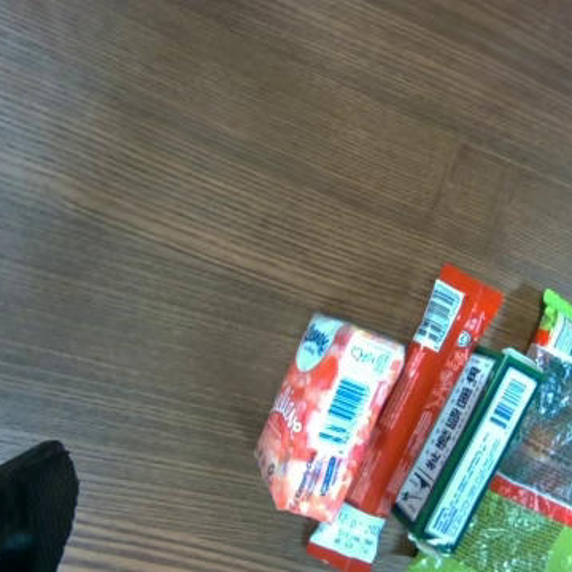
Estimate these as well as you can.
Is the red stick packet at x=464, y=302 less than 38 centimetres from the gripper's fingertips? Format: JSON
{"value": true}
